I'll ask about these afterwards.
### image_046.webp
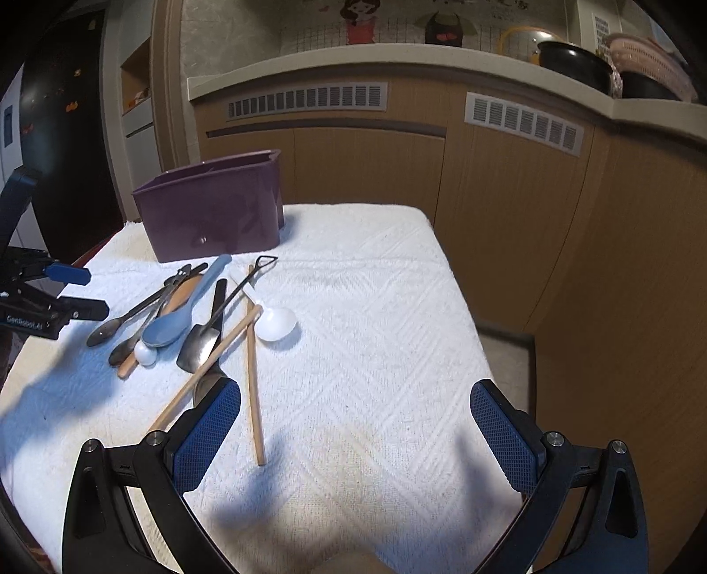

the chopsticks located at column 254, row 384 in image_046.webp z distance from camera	17.2 cm
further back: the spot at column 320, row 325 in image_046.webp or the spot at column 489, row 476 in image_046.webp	the spot at column 320, row 325 in image_046.webp
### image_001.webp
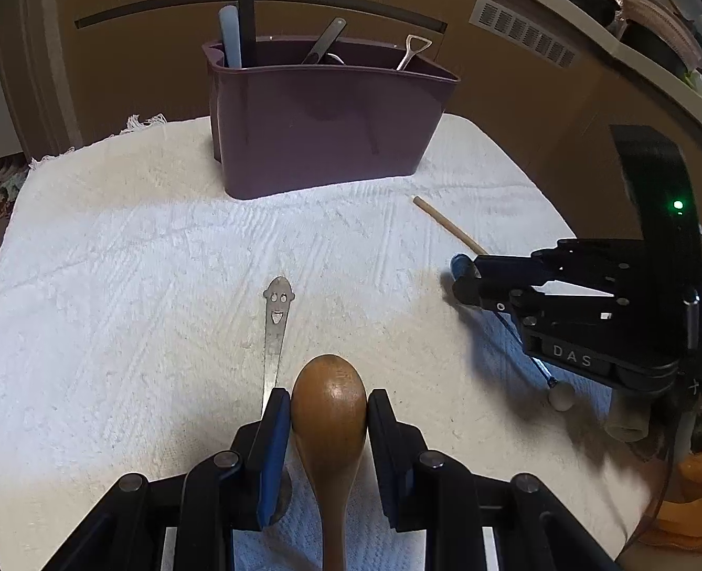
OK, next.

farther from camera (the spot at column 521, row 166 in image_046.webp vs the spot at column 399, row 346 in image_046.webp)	the spot at column 521, row 166 in image_046.webp
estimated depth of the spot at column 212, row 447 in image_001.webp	13.2 cm
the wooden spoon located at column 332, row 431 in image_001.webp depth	10.9 cm
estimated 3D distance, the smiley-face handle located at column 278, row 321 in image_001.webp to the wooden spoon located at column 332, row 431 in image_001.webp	8.6 cm
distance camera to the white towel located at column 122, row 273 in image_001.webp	17.2 cm
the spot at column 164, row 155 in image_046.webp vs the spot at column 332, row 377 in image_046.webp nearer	the spot at column 332, row 377 in image_046.webp
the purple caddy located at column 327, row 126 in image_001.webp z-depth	20.7 cm
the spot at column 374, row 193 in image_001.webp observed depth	26.2 cm
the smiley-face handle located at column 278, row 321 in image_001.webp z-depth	18.0 cm
